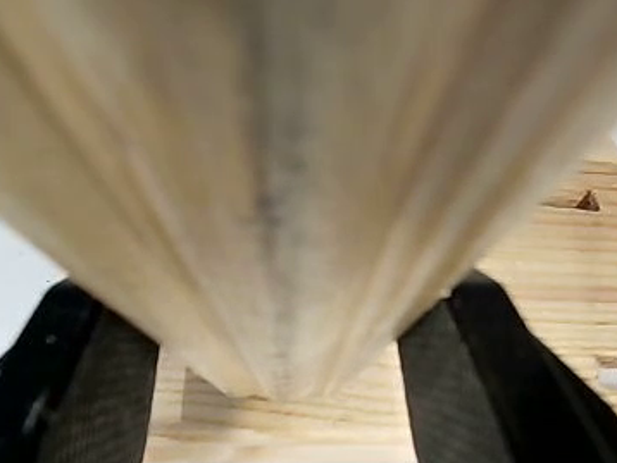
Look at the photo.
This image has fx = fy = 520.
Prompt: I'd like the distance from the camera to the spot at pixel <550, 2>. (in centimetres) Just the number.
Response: 4.3

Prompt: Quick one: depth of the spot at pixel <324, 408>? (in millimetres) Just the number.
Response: 148

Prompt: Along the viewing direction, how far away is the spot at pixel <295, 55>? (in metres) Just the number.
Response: 0.044

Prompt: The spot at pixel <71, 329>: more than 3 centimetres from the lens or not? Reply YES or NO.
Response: YES

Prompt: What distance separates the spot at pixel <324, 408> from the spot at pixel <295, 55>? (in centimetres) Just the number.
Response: 12.3

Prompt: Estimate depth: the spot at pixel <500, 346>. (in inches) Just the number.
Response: 2.6

